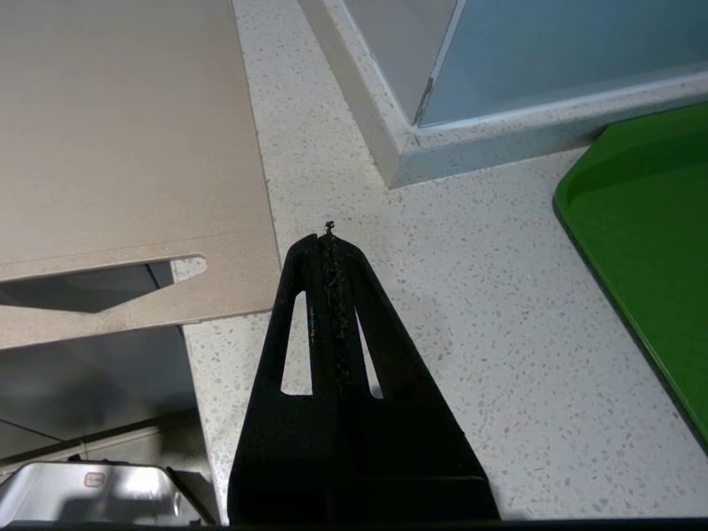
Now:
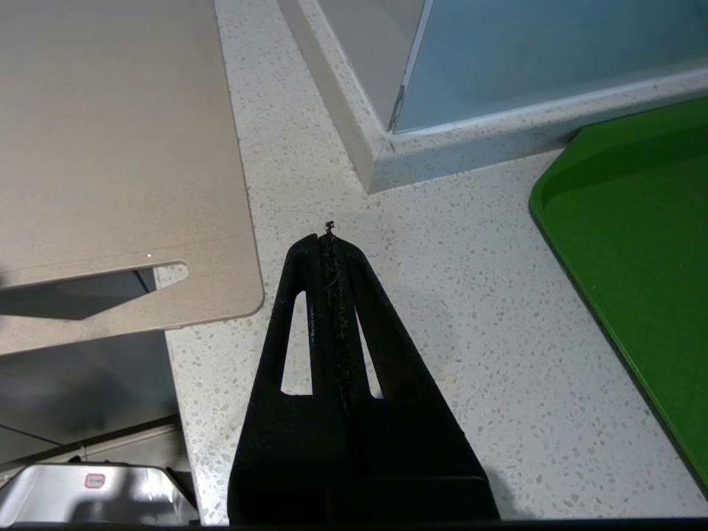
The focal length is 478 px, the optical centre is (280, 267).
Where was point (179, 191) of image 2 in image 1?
[197, 183]
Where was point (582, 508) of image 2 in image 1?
[611, 512]
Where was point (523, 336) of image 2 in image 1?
[549, 336]
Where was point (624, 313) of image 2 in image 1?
[652, 314]
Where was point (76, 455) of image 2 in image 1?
[76, 453]
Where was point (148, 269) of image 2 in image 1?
[165, 262]
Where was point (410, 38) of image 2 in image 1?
[442, 28]
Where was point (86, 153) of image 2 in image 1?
[102, 143]
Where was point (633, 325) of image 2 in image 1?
[661, 326]
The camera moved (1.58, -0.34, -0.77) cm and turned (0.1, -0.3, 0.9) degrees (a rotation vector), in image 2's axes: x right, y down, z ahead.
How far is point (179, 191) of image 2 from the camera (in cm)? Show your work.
In image 1: (197, 183)
Lens distortion: small
Without the rotation = (197, 183) rotated by (-0.1, 0.3, -0.9) degrees = (198, 185)
Disparity in x = 198 - 179 = 19 px
Pixels from centre = 198 - 280 = -82 px
Depth = (focal length * move right - pixels from centre * move ahead) / disparity = (478 * 1.58 - (-82) * (-0.77)) / 19 = (755.24 - 63.14) / 19 = 692.1 / 19 = 36.4 cm
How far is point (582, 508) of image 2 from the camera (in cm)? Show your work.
In image 1: (611, 512)
Lens distortion: small
Without the rotation = (611, 512) rotated by (-0.1, 0.3, -0.9) degrees = (619, 509)
Disparity in x = 619 - 582 = 37 px
Pixels from centre = 619 - 280 = 339 px
Depth = (focal length * move right - pixels from centre * move ahead) / disparity = (478 * 1.58 - 339 * (-0.77)) / 37 = (755.24 - (-261.03)) / 37 = 1016.27 / 37 = 27.5 cm
